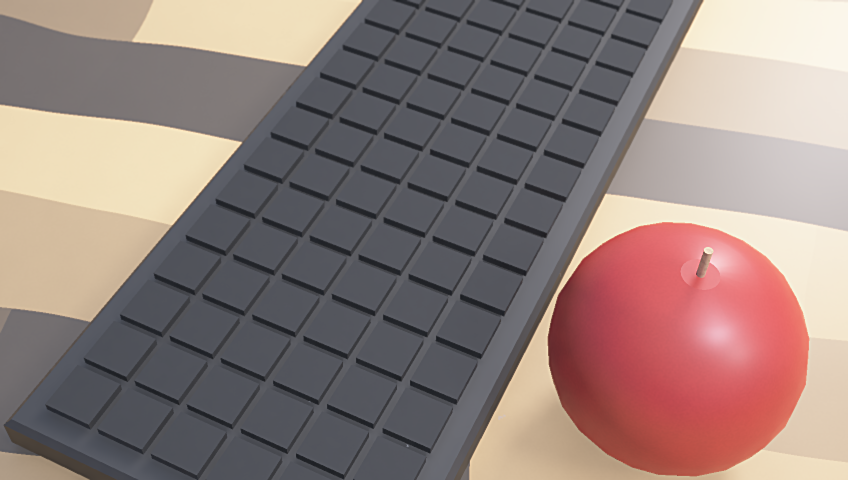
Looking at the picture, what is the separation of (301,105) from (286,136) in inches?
0.75

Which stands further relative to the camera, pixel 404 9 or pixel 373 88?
pixel 404 9

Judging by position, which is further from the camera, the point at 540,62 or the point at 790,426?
the point at 540,62

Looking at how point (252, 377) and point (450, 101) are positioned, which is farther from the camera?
point (450, 101)

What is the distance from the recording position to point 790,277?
398 millimetres

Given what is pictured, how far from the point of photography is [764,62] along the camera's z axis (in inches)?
18.72

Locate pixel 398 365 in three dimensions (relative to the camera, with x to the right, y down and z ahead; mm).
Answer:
(-8, 39, 348)

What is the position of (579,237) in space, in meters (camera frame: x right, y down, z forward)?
(0.055, -0.001, 0.395)

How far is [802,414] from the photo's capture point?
361 mm

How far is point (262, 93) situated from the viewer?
454 mm

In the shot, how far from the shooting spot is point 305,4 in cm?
49.3

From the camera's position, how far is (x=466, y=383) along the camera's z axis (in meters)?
0.35

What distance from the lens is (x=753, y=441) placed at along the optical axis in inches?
12.15

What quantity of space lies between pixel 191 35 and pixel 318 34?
0.05 m

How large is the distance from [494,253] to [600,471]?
8.2 cm

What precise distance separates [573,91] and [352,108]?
0.289 ft

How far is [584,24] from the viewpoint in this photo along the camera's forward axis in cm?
46.2
